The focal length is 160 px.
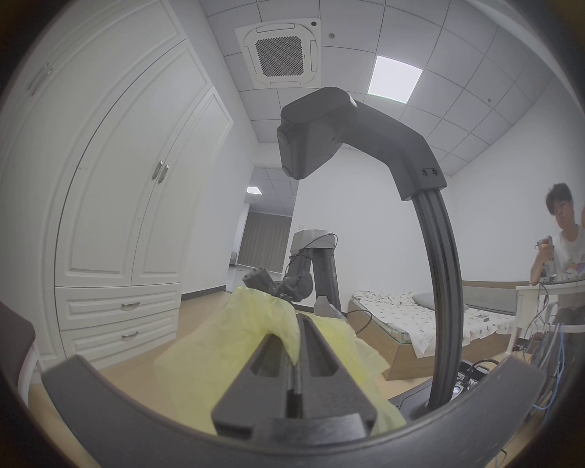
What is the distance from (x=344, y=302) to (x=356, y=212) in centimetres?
142.0

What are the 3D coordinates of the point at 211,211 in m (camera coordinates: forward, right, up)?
(1.930, -1.067, 0.306)

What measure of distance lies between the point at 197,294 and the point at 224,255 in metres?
0.772

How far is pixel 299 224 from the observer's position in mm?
2521

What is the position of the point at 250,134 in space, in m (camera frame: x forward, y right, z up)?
(2.459, -0.745, 1.767)

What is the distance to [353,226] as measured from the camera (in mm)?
2420

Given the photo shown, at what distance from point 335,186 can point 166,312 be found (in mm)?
2693

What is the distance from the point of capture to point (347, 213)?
8.093 ft

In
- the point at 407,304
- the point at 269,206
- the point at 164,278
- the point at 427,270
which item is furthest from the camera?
the point at 269,206

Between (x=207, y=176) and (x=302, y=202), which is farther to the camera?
(x=302, y=202)

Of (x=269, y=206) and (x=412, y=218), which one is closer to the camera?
(x=412, y=218)

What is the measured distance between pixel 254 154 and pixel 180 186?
2.355m

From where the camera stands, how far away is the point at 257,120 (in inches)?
91.21

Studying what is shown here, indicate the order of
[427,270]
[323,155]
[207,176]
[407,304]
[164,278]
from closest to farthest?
[323,155], [164,278], [207,176], [407,304], [427,270]

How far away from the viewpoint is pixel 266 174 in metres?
4.108

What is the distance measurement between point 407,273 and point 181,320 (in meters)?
3.082

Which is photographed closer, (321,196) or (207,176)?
(207,176)

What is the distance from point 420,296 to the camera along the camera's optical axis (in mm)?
1778

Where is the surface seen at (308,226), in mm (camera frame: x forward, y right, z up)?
(2448, 254, 129)

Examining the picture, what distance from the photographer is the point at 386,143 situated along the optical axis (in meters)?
0.162

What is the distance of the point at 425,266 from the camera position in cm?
217.3

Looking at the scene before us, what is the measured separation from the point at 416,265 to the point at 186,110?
333.6 cm

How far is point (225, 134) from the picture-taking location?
1.099m
